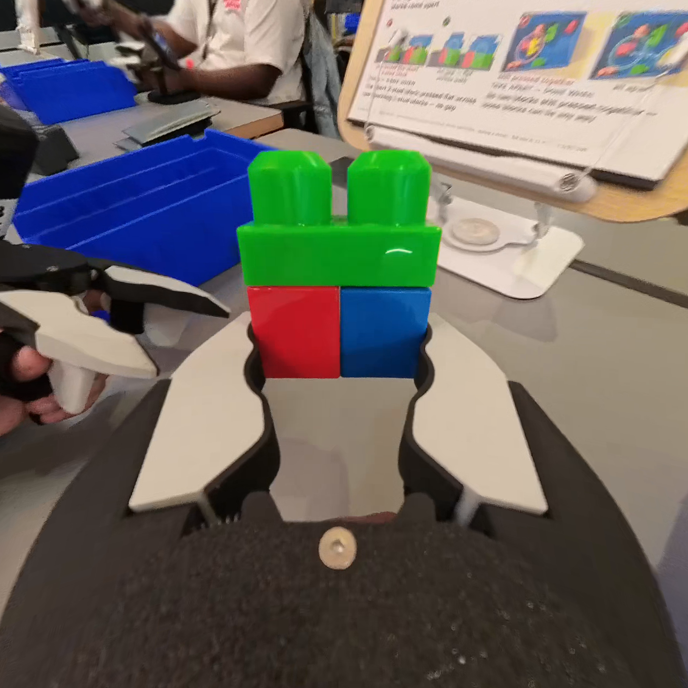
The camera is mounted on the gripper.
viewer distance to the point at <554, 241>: 388 mm
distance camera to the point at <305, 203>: 93 mm
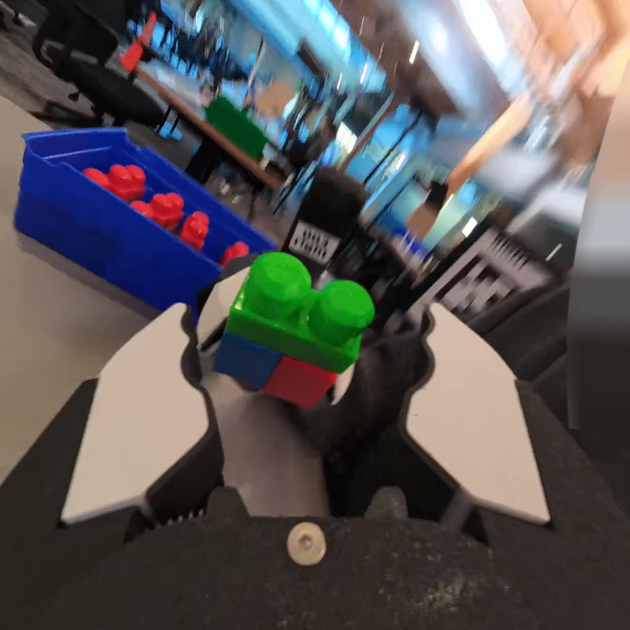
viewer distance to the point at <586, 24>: 3040 mm
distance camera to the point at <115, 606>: 41 mm
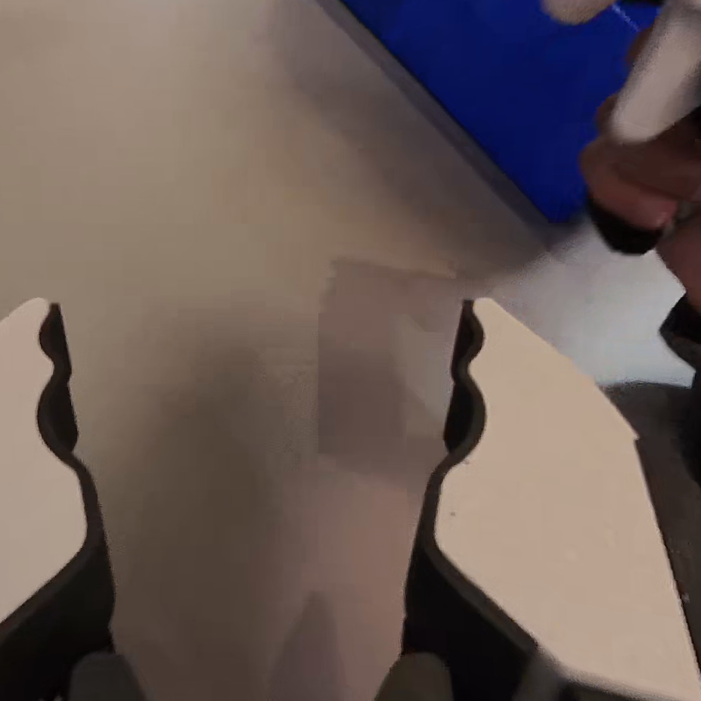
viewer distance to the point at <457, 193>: 363 mm
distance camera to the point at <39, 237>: 201 mm
